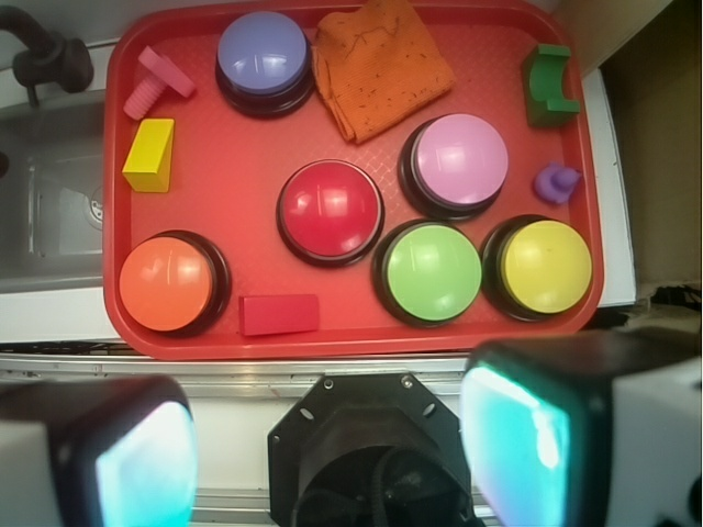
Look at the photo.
In this picture, how far from the camera is the orange knitted cloth seen at (379, 65) in centimetres? Number only.
Answer: 28.3
At what distance from the camera does the big orange button seen at (168, 283) appear in centimetres? Number only.
Answer: 27.3
What's the z-distance of the red tray seen at (236, 177) from the camera in centimetres? Number only.
Answer: 30.5
what is distance of the surface at (254, 484) to the camera
Give it in centimetres. Number only.
Answer: 28.9
How far does the camera sit from the surface at (131, 258) in centimetres? Number only.
Answer: 27.7
